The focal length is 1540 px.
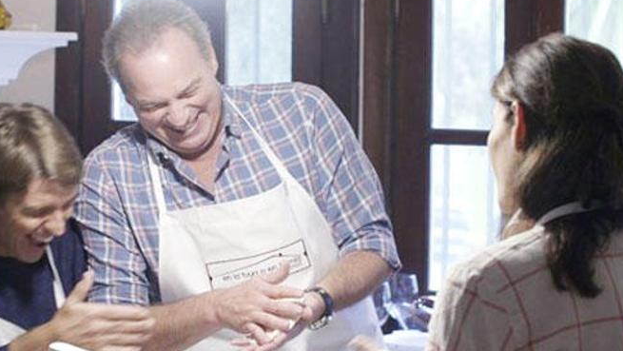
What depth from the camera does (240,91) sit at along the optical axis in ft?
10.1

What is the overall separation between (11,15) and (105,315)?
2276mm

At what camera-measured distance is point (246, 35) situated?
4.55 m

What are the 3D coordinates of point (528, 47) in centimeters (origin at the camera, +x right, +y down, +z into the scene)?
(30, -18, 213)

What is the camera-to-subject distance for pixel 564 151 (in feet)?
6.68

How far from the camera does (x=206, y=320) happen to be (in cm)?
275

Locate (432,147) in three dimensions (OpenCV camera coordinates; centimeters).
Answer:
(35, -8, 443)

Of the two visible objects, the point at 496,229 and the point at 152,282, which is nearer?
the point at 152,282

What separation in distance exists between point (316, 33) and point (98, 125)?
2.62ft

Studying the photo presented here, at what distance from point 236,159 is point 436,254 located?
160 cm

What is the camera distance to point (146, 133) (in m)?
2.96

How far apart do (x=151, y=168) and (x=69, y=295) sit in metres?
0.34

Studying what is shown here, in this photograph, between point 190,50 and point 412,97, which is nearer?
point 190,50

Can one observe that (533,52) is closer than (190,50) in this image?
Yes

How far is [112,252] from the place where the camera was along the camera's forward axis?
2.83 meters

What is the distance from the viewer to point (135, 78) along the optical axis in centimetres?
286

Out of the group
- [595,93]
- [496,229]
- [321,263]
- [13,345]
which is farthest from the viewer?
[496,229]

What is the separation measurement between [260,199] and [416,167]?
5.02ft

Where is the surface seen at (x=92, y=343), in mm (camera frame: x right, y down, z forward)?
(-361, 278, 2540)

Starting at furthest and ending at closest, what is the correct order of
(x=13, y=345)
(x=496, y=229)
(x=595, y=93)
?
(x=496, y=229) → (x=13, y=345) → (x=595, y=93)

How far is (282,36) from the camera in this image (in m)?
4.49

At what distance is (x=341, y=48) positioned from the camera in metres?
4.42

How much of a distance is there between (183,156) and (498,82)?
956 millimetres
